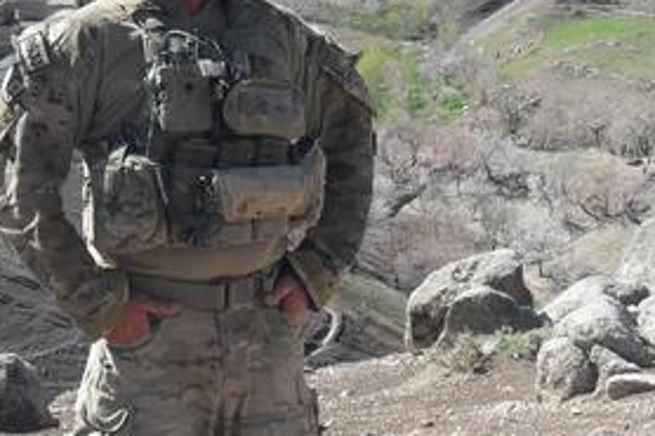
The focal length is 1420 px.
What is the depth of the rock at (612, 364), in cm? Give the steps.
Edges: (596, 381), (642, 370)
Actual size ~ 26.7 cm
Size in the image = sqrt((642 - 596)**2 + (381 - 370)**2) = 47 px
Distance from the camera = focal length * actual size / size in the image = 1420 * 26.7 / 47 = 806.7 cm
